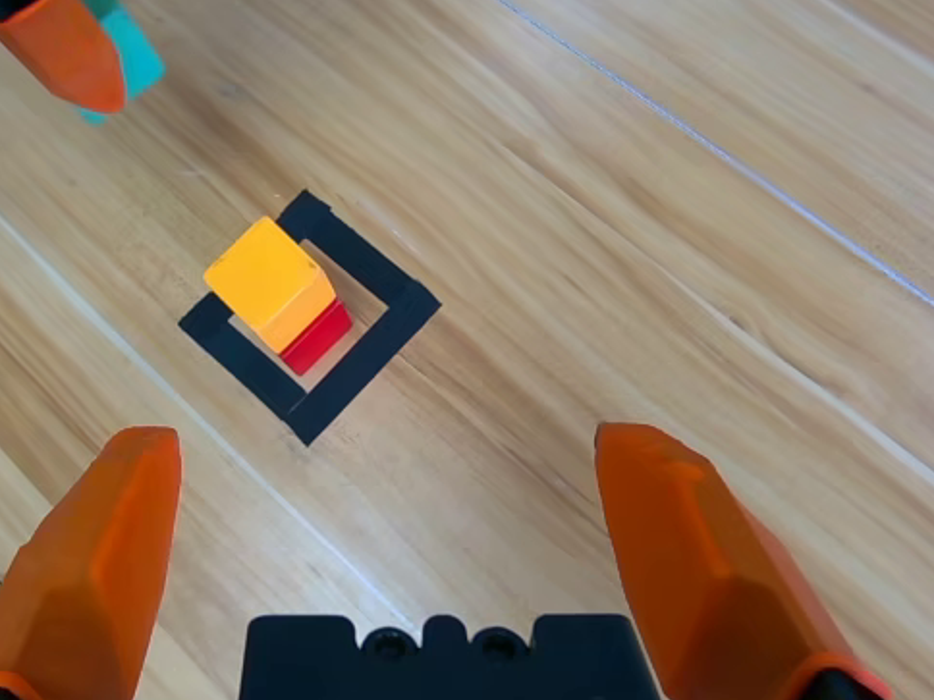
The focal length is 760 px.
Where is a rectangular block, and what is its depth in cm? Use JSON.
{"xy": [269, 280], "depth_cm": 32.6}
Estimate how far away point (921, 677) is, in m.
0.33
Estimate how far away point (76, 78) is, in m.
0.28
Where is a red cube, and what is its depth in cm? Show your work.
Pixel: (317, 336)
Edge pixels: (288, 366), (347, 311)
Apparent span = √((347 − 288)² + (366 − 311)²) = 81 px
Real span ≈ 4.1 cm
Depth = focal length × real span / apparent span = 760 × 4.1 / 81 = 38.5 cm
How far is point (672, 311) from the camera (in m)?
0.38
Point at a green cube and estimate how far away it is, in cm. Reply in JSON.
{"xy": [118, 35], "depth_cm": 29.0}
